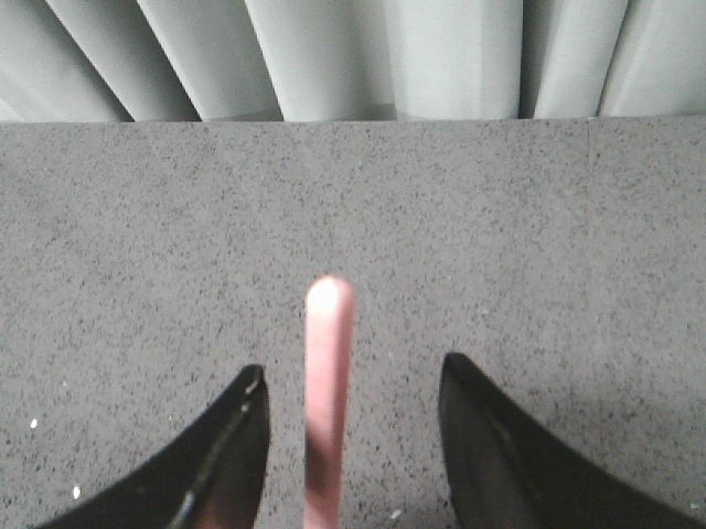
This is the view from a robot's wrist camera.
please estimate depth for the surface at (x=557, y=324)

30.3 cm

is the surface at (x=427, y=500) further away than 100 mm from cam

yes

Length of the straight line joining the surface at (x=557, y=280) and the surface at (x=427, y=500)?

14.3 cm

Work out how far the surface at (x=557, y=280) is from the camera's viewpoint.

31.8 cm

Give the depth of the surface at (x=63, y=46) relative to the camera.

44.6 cm

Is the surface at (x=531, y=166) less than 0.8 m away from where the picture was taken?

yes

